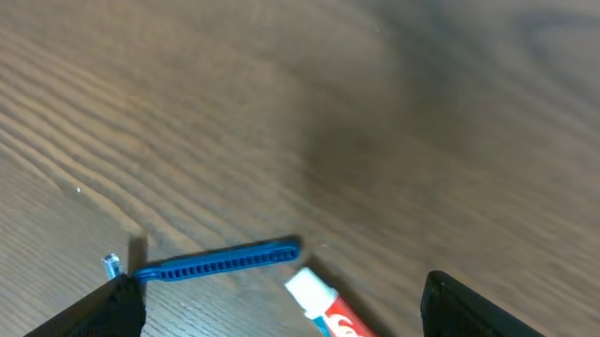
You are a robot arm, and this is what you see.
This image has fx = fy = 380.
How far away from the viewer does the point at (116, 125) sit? 25.4 cm
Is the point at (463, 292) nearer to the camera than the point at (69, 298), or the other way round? The point at (463, 292)
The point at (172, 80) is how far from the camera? 26.1 cm
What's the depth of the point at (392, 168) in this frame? 25.3 cm
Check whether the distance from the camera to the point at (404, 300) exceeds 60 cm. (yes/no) No
